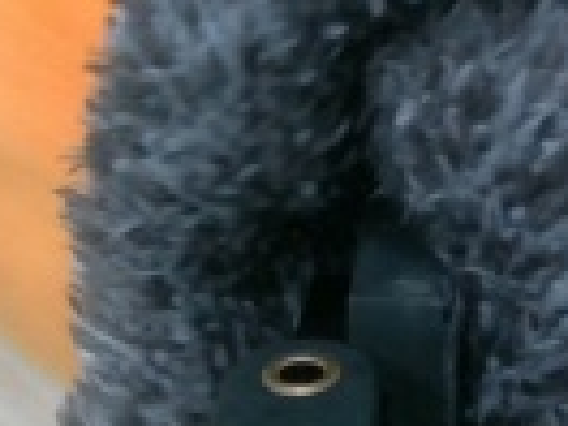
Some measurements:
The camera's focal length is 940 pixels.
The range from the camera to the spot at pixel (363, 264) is 0.078 m.
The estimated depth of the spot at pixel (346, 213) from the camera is 0.087 m.
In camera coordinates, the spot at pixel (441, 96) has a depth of 0.073 m.
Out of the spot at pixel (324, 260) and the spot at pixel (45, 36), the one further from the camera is the spot at pixel (45, 36).
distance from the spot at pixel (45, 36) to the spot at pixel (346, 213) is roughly 0.054 m
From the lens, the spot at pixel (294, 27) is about 0.074 m away.
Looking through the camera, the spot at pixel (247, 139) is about 0.079 m away.
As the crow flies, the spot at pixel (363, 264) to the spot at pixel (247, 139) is 0.014 m.
